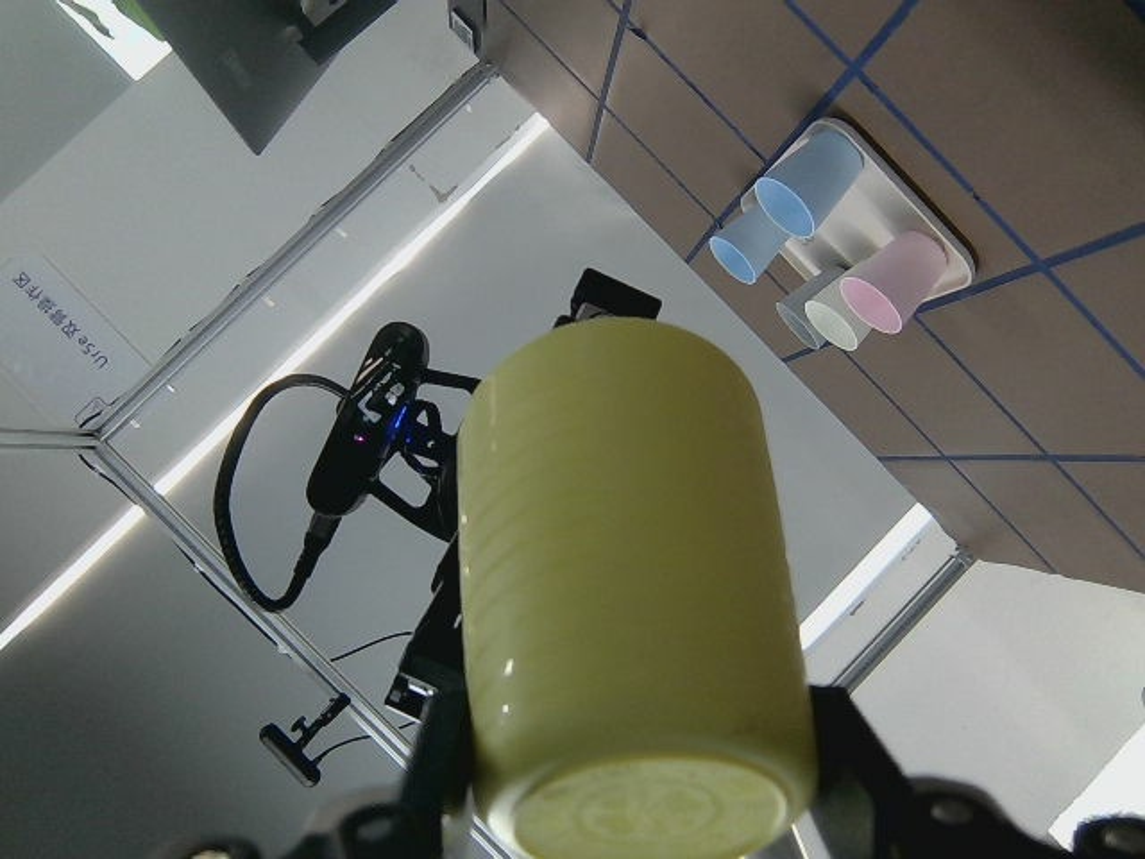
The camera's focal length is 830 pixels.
How wide does the cup near (x=805, y=187) measure? Measure in centimetres. Format: JSON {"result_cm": 6.7}
